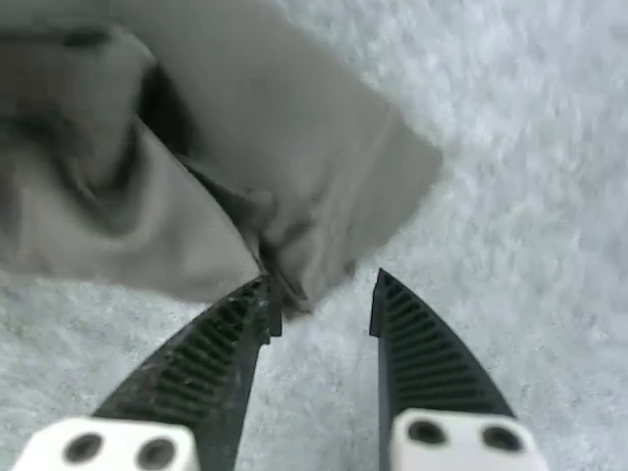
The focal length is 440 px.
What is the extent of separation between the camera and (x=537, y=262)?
18.5 centimetres

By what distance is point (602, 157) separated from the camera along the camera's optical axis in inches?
6.67

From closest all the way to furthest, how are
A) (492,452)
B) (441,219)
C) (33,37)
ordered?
1. (492,452)
2. (33,37)
3. (441,219)

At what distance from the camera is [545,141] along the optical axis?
166mm

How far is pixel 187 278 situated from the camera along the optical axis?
0.17m

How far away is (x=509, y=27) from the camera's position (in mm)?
151

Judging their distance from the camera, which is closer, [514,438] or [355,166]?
[514,438]

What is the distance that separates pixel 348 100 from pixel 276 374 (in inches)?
4.77

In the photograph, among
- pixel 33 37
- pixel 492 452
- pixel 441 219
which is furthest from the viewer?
pixel 441 219

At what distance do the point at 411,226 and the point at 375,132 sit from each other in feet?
0.13

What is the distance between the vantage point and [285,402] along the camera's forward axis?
204 mm

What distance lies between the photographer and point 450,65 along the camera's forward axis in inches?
6.09

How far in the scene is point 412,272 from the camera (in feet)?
0.60

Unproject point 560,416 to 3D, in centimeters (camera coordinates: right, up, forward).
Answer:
(12.2, -9.1, 21.6)

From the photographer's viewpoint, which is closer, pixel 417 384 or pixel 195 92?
pixel 417 384

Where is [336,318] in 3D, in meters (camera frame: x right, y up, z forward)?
(0.012, -0.038, 0.191)

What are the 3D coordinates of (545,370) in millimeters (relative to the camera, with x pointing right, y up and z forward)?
(109, -65, 205)

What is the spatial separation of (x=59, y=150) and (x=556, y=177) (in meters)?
0.18

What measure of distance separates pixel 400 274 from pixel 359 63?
84 mm

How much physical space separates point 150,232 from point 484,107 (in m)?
0.13

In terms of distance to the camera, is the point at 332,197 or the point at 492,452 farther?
the point at 332,197

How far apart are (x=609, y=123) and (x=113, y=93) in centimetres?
17.7

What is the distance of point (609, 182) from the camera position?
0.17 metres
